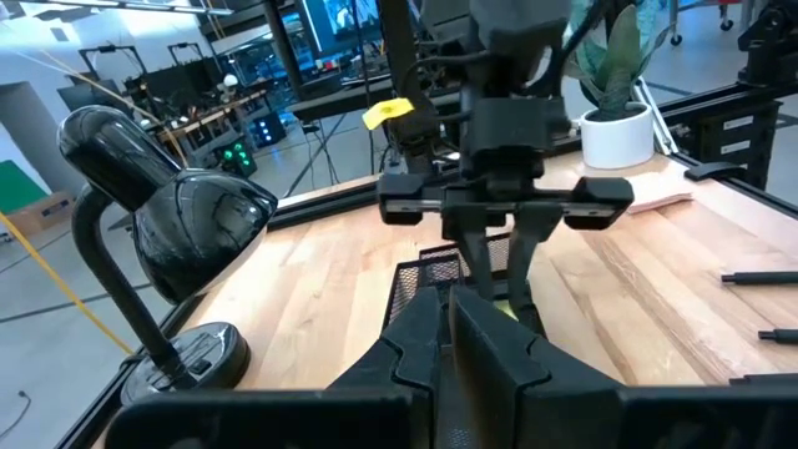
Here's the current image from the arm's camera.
L/R offset from the fingertips to the black dome-headed lamp seen at 187,225 = left 186 mm
jaw tips to the black dome-headed lamp seen at 187,225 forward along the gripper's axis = 212 mm
